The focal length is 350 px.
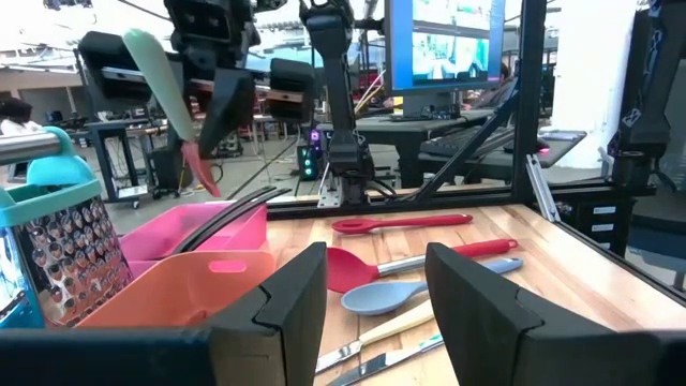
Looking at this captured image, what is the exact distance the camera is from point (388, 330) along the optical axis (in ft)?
1.137

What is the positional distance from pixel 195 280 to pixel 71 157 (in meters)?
0.189

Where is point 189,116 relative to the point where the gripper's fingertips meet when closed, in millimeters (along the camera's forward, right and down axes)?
(147, -127, -78)

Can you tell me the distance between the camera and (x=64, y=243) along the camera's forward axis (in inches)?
12.01

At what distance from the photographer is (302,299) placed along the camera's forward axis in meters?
0.072

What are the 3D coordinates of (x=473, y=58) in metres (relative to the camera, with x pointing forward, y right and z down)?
(1.108, 0.408, -0.442)

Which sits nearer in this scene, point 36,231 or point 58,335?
point 58,335

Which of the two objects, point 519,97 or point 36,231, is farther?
point 519,97

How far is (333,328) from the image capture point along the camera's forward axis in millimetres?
369

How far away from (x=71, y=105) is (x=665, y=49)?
4635mm

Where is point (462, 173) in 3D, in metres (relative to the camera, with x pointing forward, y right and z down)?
(0.798, 0.268, -0.053)

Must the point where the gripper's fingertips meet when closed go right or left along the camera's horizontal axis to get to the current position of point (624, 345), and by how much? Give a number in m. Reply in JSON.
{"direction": "right", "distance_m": 0.022}

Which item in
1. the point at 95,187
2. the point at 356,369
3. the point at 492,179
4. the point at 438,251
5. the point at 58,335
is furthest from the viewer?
the point at 492,179

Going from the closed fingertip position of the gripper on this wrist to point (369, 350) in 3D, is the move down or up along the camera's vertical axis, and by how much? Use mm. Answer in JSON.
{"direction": "down", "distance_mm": 129}

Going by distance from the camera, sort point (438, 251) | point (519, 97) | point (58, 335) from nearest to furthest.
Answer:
point (58, 335) < point (438, 251) < point (519, 97)

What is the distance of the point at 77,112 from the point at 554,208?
4.557m

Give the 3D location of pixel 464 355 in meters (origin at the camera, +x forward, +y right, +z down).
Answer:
(0.080, 0.028, 0.037)

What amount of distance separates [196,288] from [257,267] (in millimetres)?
87

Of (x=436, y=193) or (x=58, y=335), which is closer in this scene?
(x=58, y=335)

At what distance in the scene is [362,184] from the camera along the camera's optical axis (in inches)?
28.04

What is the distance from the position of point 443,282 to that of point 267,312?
4.8 centimetres

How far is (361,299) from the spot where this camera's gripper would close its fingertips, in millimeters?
302

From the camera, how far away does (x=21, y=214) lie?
270 mm

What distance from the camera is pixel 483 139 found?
674 millimetres

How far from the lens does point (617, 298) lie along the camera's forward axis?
1.204 feet

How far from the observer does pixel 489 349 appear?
6.9cm

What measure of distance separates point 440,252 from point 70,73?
4641 mm
